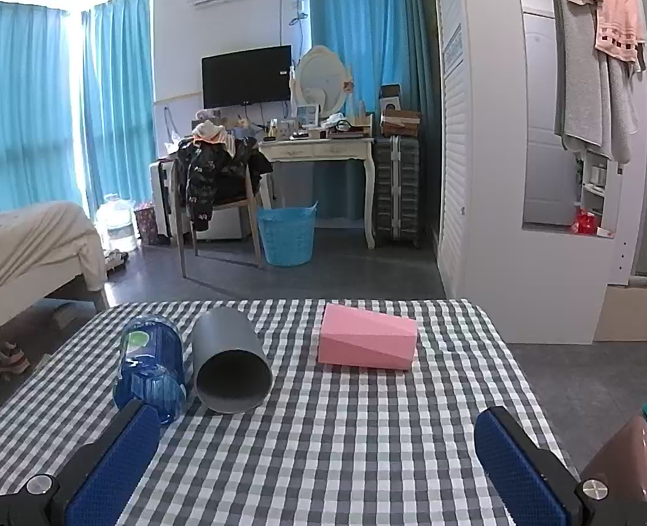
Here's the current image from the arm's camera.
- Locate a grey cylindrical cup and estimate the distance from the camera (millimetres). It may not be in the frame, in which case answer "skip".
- (x=230, y=371), 364 millimeters
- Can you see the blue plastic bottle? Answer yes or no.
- yes
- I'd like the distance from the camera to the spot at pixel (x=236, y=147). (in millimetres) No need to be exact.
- 1827 millimeters
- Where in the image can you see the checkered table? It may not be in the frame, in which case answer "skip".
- (x=319, y=486)
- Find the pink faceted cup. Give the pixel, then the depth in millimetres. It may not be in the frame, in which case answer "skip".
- (x=367, y=346), 362 millimeters
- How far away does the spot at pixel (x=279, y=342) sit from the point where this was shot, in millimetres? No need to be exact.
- 438 millimeters
